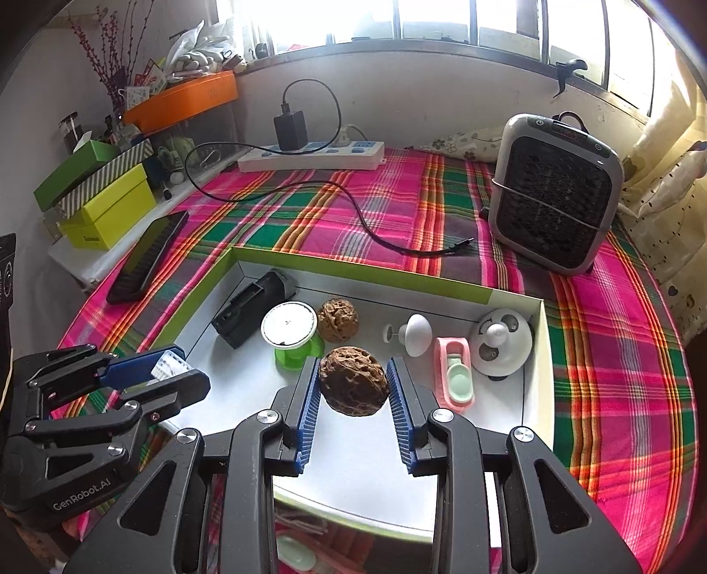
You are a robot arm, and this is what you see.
deeper object, the spot at pixel [159, 103] vs the spot at pixel [394, 384]: The spot at pixel [159, 103]
d(the spot at pixel [458, 94], the spot at pixel [445, 251]): 14 in
straight-line distance the spot at pixel [394, 384] to the spot at pixel [453, 180]: 13 in
